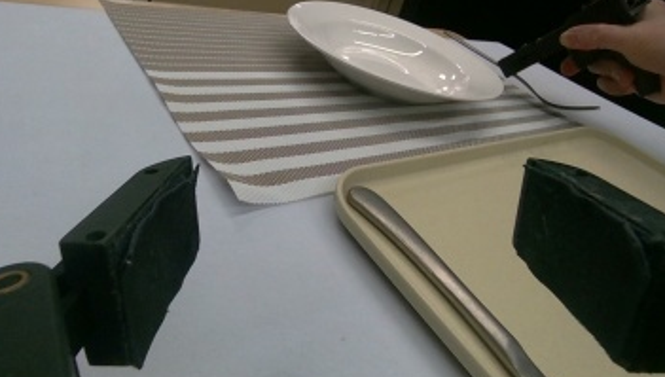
depth order the surface at x=107, y=0 vs the plate @ x=396, y=50 - farther ... The plate @ x=396, y=50
placemat position in the image ... x=292, y=108
depth of the surface at x=80, y=317 ... 0.065 m
